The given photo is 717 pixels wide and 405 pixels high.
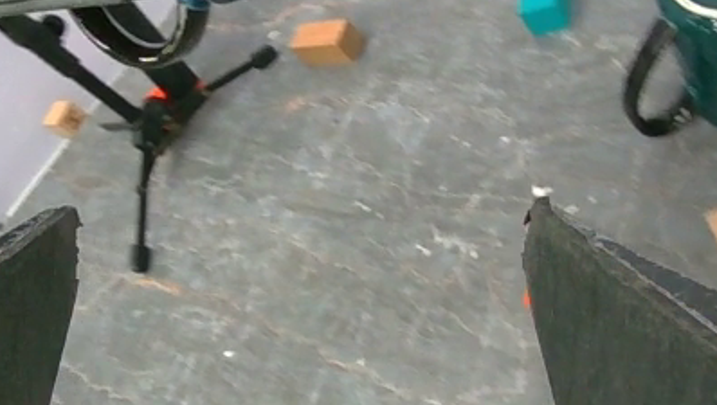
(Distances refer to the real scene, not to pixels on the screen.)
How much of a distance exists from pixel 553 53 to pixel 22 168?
0.605m

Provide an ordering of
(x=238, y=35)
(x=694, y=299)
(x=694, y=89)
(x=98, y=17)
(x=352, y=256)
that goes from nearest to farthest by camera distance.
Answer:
(x=694, y=299) → (x=98, y=17) → (x=694, y=89) → (x=352, y=256) → (x=238, y=35)

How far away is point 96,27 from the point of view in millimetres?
219

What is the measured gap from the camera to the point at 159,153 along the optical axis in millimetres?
662

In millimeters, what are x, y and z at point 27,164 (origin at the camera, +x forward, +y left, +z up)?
(839, 366, 42)

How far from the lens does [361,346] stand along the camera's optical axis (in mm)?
466

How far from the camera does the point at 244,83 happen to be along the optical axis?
66.0 centimetres

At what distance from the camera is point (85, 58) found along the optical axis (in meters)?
0.781

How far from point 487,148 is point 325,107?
0.493 ft

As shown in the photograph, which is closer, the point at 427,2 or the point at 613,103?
the point at 613,103

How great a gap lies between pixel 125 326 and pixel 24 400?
491 millimetres

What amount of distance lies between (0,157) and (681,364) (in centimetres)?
84.2

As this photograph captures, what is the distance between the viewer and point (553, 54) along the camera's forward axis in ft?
1.612

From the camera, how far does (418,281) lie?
0.466 metres

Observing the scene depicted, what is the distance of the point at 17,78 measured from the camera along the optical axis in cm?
78.7

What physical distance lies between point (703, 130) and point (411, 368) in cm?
20.0

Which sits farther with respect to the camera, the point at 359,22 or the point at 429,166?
the point at 359,22

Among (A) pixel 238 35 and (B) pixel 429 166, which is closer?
(B) pixel 429 166

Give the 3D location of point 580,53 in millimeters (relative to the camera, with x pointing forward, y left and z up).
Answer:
(481, -136, 92)

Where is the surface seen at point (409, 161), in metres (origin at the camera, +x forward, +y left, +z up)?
(0.516, -0.033, 0.028)

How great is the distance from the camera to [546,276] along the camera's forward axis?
0.139 meters

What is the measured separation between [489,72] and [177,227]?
0.891 ft

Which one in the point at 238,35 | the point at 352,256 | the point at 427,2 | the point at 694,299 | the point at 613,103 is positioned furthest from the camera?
the point at 238,35
